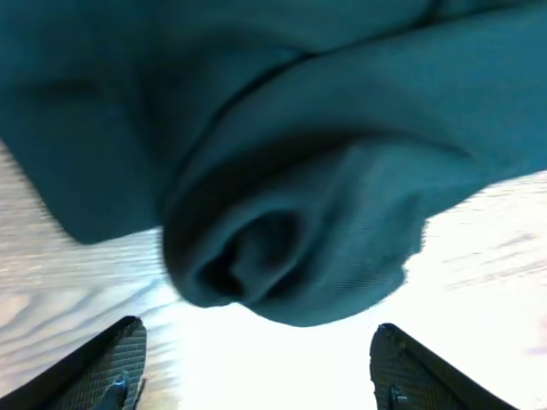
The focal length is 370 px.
Is the shirt at (283, 238) sitting left or right of the fingertips? Answer in JSON.
Answer:
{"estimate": "right"}
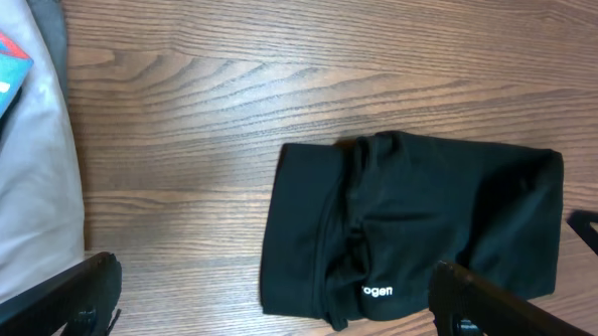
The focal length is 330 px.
Is the white garment at (14, 205) sitting left or right of the fingertips? Answer in JSON.
Answer:
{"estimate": "left"}
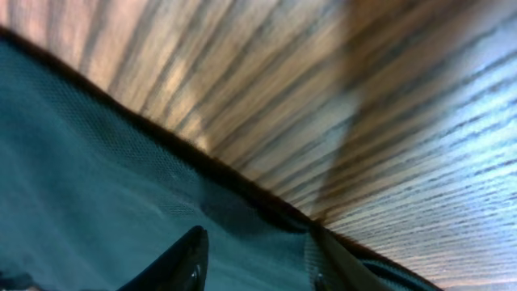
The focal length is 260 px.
Is the shirt at (121, 178) sitting left or right of the fingertips? Answer in JSON.
Answer:
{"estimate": "left"}
